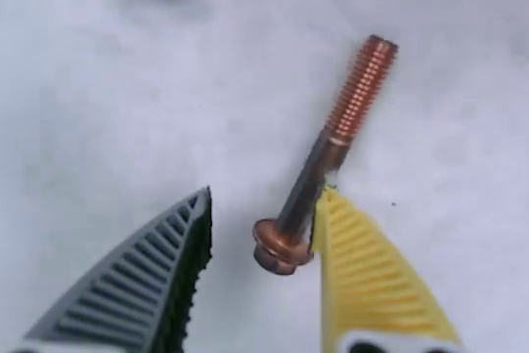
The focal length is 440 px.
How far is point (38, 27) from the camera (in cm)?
12.7
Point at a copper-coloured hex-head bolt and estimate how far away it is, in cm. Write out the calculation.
Location: (284, 250)
Edge pixels: (270, 271), (367, 40)
Span in pixels = sqrt((367 - 270)^2 + (271 - 40)^2) = 251 px
True span ≈ 7.1 cm
Depth = focal length * true span / span in pixels = 440 * 7.1 / 251 = 12.4 cm
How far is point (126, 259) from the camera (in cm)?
9.8
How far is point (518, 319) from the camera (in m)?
0.146
